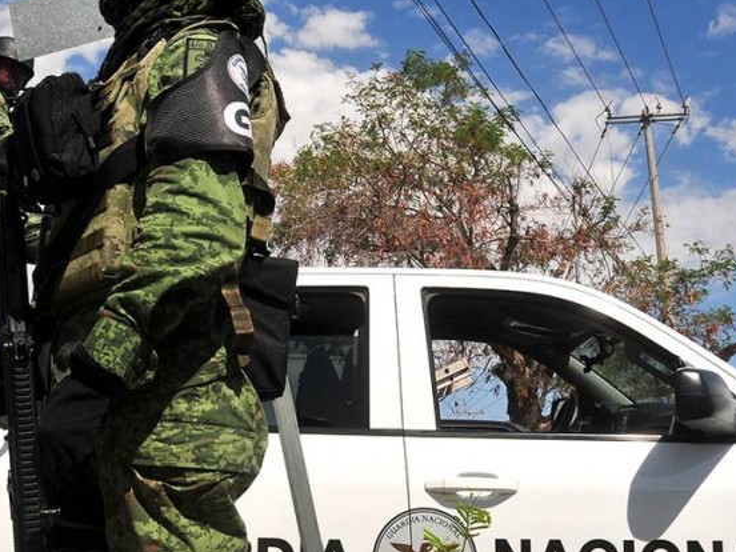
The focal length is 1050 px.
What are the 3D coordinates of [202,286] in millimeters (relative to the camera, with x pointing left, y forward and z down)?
(279, 1742, 17)

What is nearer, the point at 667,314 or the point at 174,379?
the point at 174,379

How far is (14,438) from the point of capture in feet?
6.26

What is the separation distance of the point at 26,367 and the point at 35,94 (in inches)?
20.3

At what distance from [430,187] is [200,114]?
42.8ft

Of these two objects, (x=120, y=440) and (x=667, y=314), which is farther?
(x=667, y=314)

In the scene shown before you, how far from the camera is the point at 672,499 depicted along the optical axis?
114 inches

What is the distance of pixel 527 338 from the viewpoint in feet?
12.2

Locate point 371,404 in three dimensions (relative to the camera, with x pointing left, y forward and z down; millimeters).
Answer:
(-9, 2977, 364)

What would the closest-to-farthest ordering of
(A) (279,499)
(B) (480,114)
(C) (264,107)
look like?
(C) (264,107), (A) (279,499), (B) (480,114)

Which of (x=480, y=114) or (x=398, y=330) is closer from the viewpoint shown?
(x=398, y=330)

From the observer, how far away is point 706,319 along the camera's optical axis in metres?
15.4

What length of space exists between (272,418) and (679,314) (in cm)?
1350

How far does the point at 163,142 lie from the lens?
1.83m

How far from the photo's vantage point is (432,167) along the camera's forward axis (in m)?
14.8

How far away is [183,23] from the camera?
82.2 inches

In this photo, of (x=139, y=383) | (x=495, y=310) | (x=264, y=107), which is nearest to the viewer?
(x=139, y=383)

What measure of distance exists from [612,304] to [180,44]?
5.70ft

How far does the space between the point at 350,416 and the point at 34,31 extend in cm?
139

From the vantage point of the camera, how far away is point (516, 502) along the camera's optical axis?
9.40ft

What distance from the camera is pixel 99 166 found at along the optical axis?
1.94m

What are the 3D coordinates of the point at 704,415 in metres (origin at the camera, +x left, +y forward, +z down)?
(-0.88, 2.82, 0.37)

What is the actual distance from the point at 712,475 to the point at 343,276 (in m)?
1.17
